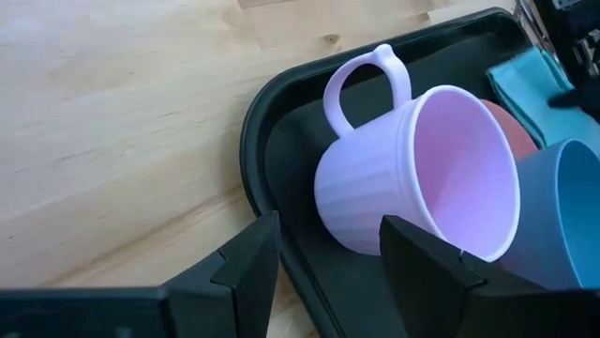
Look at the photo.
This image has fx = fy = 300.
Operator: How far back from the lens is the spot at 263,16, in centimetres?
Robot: 21.4cm
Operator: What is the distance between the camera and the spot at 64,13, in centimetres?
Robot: 14.9cm
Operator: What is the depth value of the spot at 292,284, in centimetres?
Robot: 17.1cm
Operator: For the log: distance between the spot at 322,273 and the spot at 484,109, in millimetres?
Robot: 134mm
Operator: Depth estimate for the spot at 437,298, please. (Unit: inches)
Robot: 2.7in
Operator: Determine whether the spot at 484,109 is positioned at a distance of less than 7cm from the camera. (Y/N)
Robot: N
